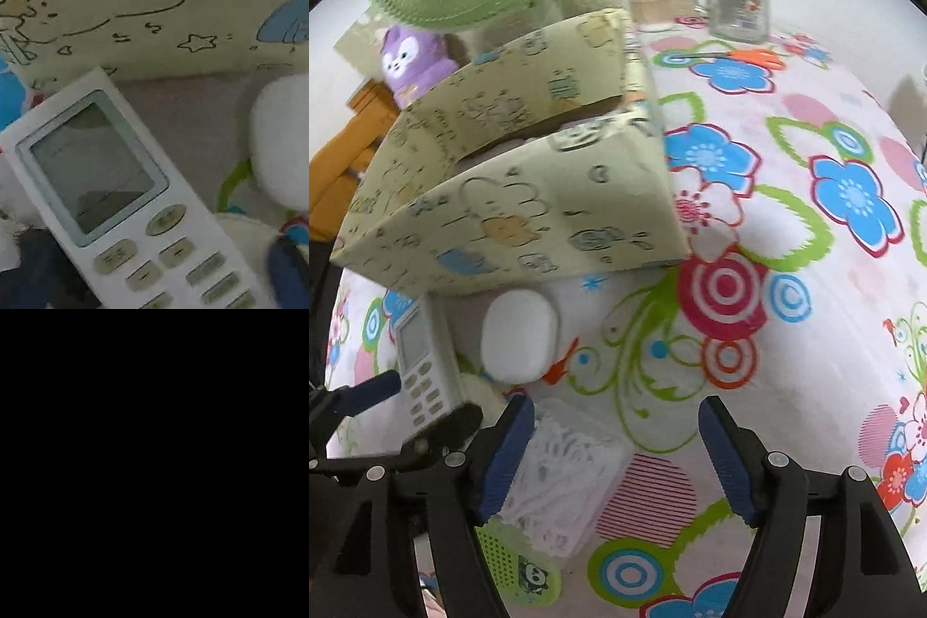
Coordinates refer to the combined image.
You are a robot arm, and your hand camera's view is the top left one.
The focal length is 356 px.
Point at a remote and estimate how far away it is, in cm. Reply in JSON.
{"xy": [141, 237], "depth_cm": 10.4}
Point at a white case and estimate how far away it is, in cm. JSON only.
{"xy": [304, 138], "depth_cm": 12.8}
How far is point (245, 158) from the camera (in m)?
0.142
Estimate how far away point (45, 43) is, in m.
0.097
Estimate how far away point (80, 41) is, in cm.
10.1
